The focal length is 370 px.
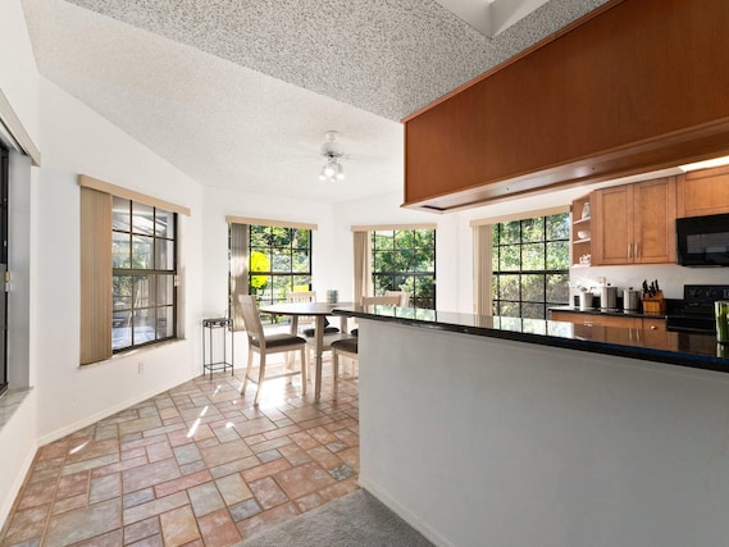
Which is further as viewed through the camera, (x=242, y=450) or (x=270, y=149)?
(x=270, y=149)

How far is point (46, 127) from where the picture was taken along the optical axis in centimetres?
258

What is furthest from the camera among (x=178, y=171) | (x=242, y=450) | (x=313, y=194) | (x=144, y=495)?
(x=313, y=194)

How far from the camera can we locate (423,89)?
1.78 meters

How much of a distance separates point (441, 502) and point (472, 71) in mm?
1891

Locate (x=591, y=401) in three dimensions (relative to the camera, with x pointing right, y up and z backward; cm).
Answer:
(69, -39, -114)

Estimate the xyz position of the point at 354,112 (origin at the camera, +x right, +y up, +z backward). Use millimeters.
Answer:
(-79, 1214, -2770)

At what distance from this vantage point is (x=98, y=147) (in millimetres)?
3007

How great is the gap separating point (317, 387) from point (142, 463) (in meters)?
1.50

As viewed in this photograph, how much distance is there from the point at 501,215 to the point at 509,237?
0.35 metres

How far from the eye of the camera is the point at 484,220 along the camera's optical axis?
187 inches

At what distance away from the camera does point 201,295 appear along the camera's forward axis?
15.4 ft

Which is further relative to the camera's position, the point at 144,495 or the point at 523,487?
the point at 144,495

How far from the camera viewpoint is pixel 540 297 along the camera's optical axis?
4476 mm

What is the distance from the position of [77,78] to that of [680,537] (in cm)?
370

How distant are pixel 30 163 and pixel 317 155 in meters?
2.26

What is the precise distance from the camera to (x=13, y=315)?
2.27 m

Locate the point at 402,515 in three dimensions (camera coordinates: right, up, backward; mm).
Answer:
(186, -1177, -1795)

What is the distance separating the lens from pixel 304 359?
3785mm

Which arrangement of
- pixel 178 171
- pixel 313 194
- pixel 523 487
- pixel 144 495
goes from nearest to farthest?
pixel 523 487, pixel 144 495, pixel 178 171, pixel 313 194

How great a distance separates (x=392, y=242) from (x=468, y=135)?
13.2ft

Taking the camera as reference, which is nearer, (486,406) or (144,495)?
(486,406)

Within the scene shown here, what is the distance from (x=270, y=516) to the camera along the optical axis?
1828 millimetres
